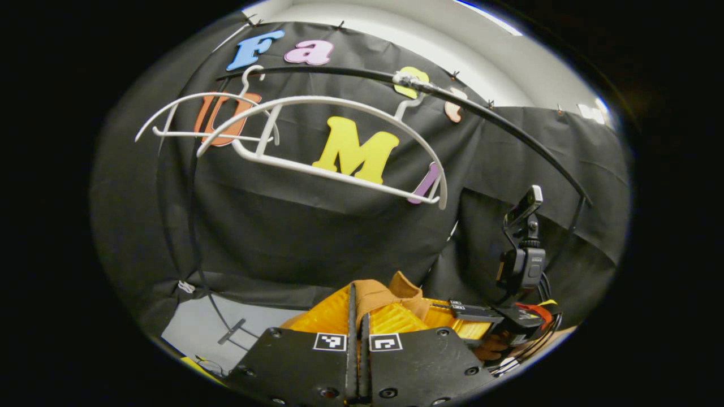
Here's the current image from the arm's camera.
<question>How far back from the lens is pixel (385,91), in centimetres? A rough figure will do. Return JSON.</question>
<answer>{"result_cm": 68}</answer>
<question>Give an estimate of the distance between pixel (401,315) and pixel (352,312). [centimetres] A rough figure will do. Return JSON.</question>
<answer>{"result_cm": 3}</answer>
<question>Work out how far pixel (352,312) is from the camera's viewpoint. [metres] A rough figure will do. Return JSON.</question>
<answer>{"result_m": 0.09}</answer>
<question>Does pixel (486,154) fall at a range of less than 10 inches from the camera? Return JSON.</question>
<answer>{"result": false}</answer>
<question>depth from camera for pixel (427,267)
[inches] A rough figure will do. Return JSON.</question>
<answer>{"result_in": 40}</answer>
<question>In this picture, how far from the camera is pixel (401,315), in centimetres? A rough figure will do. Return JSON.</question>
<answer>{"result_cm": 9}</answer>
